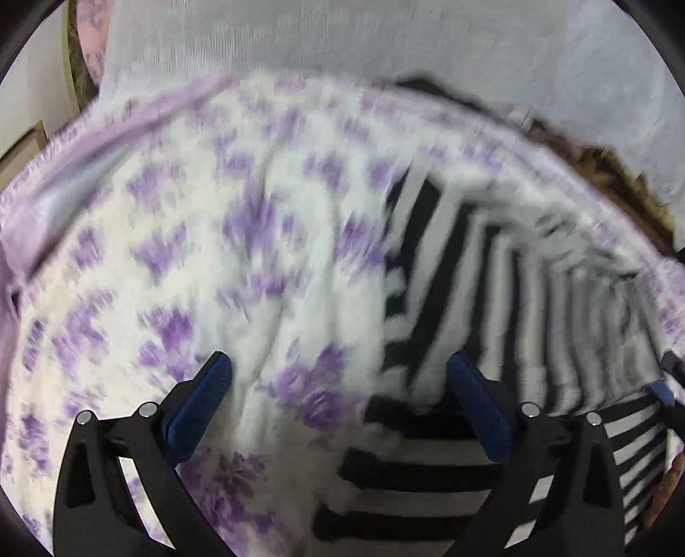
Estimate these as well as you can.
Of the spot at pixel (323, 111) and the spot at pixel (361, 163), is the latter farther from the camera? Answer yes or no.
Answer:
No
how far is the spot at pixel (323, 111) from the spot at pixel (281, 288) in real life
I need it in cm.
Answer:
25.6 centimeters
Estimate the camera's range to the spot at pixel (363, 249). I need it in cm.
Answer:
17.4 centimeters
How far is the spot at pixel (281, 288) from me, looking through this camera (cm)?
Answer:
14.2 centimeters
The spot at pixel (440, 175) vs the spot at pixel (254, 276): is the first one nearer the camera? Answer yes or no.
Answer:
No
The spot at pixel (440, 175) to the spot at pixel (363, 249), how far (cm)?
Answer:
14.6 centimeters
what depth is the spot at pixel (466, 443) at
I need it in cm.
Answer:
10.1 centimeters
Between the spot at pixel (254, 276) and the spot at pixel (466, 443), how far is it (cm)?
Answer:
13.9 centimeters
